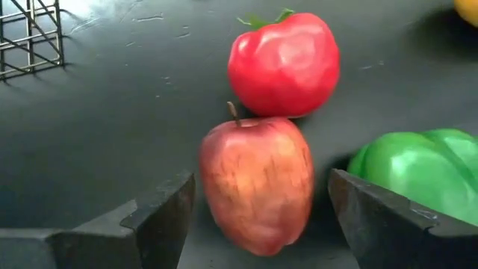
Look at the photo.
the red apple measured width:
6.0 centimetres
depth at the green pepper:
11.5 centimetres
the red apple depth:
11.4 centimetres
